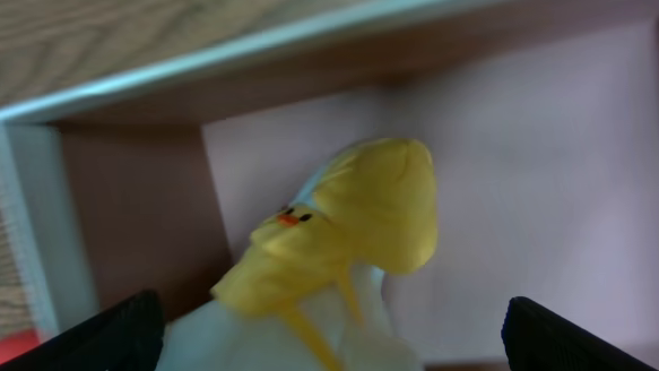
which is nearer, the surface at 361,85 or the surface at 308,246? the surface at 308,246
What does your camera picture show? A soft yellow and white item with a small chick-like face lies in a pale-rimmed box on a wood-grain surface, with two dark gripper fingers at the bottom of the view.
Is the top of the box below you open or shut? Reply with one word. Open
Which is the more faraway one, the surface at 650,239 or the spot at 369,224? the surface at 650,239
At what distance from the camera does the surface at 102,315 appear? approximately 7.7 cm
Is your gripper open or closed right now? It is open.
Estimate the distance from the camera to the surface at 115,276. approximately 11.0 cm
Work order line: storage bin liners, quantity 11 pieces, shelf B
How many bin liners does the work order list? The work order lists 11 pieces.
